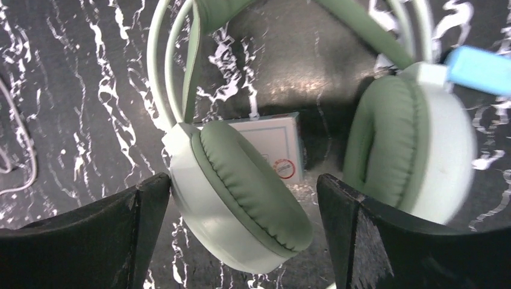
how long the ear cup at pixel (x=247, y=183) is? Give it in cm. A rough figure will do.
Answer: Around 8 centimetres
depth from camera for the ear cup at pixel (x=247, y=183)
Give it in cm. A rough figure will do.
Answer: Around 13 centimetres
